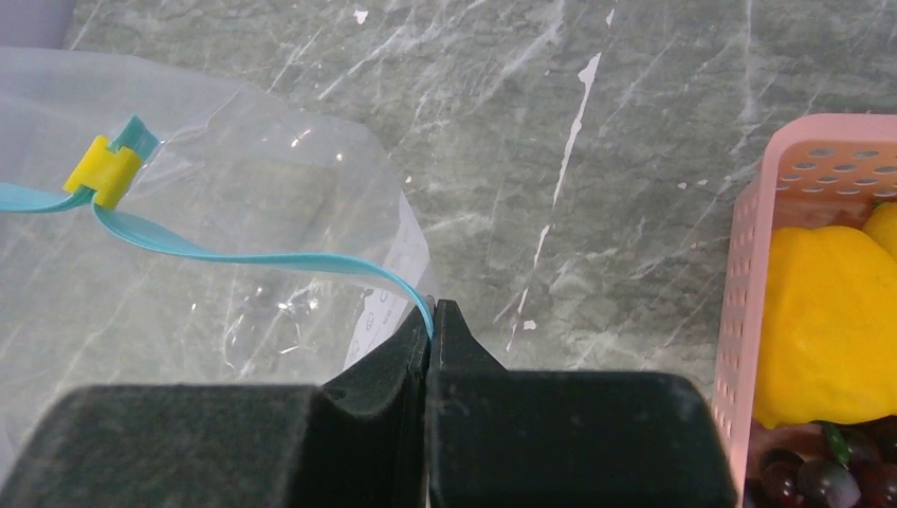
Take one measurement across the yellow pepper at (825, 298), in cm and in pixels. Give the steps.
Physical span ~ 8.5 cm
Edges: (825, 228), (825, 420)
Span in the image = 420 - 228 = 192 px
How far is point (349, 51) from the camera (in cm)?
34.6
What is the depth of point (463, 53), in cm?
31.7
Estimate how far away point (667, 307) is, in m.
0.263
